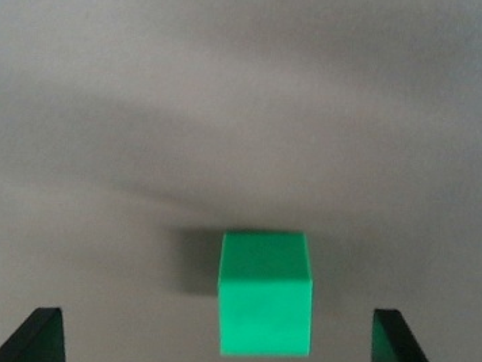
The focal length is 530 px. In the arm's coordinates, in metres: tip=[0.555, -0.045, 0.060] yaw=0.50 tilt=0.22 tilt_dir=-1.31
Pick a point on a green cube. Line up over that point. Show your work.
Green cube: at (264, 279)
Going straight down, the gripper lands at: (225, 303)
Gap right in the image: about 0.014 m
Gap up in the image: about 0.007 m
Image right, in the arm's axes = (cos(yaw), sin(yaw)) = (cos(0.50), sin(0.50)) = (0.878, 0.479)
Image up, in the arm's axes = (-sin(yaw), cos(yaw)) = (-0.479, 0.878)
Move = gap right * image right + gap up * image up = 0.014 * (0.878, 0.479) + 0.007 * (-0.479, 0.878) = (0.009, 0.013) m
Target = tip + move = (0.555, -0.045) + (0.009, 0.013) = (0.564, -0.032) m
Distance to move = sqrt(0.009^2 + 0.013^2) = 0.016 m
Lined up already (within 0.02 m)? 0.016 < 0.02, so yes
